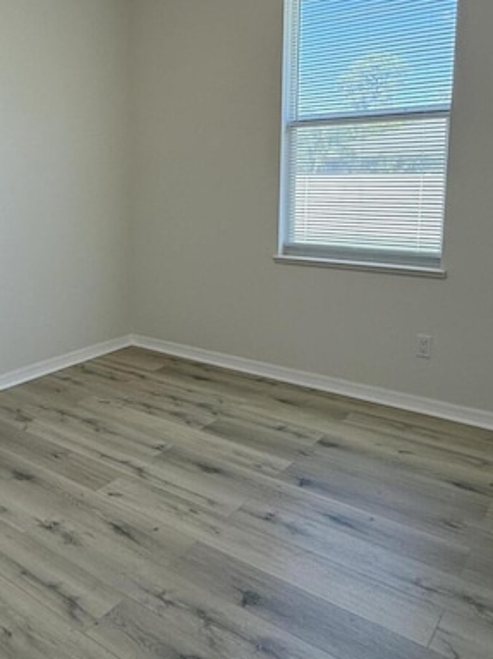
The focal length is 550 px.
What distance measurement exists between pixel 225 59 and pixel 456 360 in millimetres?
2188

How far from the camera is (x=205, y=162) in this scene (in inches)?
142

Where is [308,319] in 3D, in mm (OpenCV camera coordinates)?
(324, -97, 3475)

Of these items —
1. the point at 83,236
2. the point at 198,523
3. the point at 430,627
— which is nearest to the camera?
the point at 430,627

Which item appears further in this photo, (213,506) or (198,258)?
(198,258)

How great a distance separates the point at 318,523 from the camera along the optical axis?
2.20 metres

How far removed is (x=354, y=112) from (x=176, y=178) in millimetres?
1243

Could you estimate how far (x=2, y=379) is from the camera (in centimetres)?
321

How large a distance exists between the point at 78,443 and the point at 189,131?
7.09 feet

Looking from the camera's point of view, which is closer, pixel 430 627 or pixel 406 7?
pixel 430 627

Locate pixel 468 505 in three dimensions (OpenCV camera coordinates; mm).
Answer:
(790, 629, 2415)

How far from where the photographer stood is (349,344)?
3390mm

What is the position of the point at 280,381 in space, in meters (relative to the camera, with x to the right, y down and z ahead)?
(0.16, 0.28, 3.62)

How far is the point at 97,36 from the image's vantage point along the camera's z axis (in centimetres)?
344

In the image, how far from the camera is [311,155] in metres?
3.33

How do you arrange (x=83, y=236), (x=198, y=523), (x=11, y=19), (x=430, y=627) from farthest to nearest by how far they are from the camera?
(x=83, y=236) > (x=11, y=19) > (x=198, y=523) > (x=430, y=627)

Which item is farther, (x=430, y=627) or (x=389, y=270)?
(x=389, y=270)

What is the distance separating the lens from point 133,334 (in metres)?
4.23

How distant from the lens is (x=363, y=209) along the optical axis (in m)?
3.26

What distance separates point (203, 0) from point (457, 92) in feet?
5.46

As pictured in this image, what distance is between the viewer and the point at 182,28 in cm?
346

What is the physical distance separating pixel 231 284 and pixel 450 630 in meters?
2.31

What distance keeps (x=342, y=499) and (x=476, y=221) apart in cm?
152
